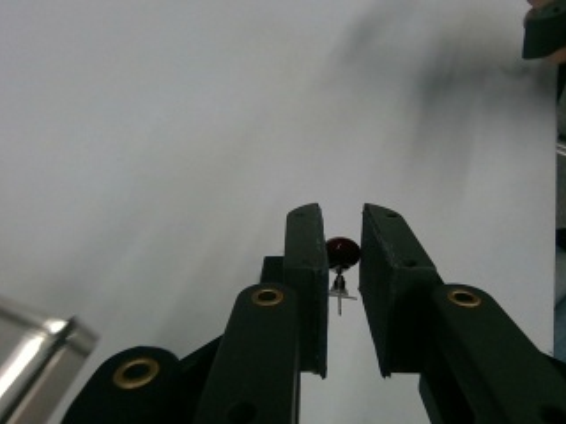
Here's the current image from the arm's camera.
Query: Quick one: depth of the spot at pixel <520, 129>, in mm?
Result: 276
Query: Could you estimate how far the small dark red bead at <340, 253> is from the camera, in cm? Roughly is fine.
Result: 9
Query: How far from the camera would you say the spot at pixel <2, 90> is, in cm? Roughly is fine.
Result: 25
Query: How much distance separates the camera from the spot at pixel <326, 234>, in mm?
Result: 213
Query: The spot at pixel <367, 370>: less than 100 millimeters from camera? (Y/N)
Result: N
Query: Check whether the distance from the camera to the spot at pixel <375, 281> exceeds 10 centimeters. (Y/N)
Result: N
